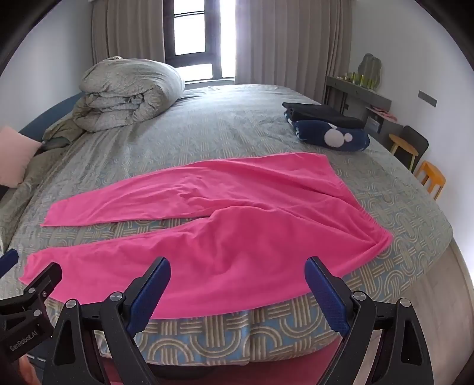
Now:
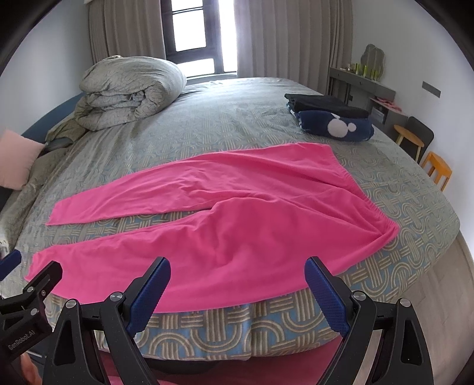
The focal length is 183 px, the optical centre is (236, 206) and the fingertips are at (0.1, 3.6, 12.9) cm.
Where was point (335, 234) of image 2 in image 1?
[331, 244]
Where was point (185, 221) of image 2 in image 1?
[183, 228]
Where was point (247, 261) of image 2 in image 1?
[246, 269]
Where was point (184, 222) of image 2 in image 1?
[183, 229]
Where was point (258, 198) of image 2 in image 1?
[256, 207]
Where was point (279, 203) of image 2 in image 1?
[277, 212]
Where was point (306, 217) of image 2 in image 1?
[302, 227]
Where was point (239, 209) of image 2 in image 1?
[237, 217]
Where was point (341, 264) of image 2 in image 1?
[336, 272]
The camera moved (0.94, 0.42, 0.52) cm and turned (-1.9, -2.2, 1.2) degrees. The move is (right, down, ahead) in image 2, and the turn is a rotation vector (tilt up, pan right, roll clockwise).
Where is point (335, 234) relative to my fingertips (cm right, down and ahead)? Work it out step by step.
Match in image 1: (331, 244)
Lens distortion: too large to triangulate
Depth ≈ 26.3 cm
Right of the camera ≈ 16.0 cm
Down from the camera ≈ 4.6 cm
From the fingertips = (right, down, depth) - fingertips = (16.0, 4.6, 26.3) - (0.1, 3.6, 12.9) = (15.9, 1.0, 13.4) cm
Would the fingertips close on that exact spot? no
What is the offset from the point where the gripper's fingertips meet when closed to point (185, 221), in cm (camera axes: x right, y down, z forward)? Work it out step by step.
Match in image 1: (183, 228)
Lens distortion: small
With the camera's turn undone = (183, 228) rotated by (1.9, 2.2, -1.2) degrees = (191, 223)
Disparity in x = 191 - 185 = 6 px, too small to triangulate
Depth ≈ 30.3 cm
Right of the camera ≈ -8.8 cm
Down from the camera ≈ 2.5 cm
From the fingertips = (right, down, depth) - fingertips = (-8.8, 2.5, 30.3) - (0.1, 3.6, 12.9) = (-8.9, -1.1, 17.4) cm
Would the fingertips close on that exact spot? no
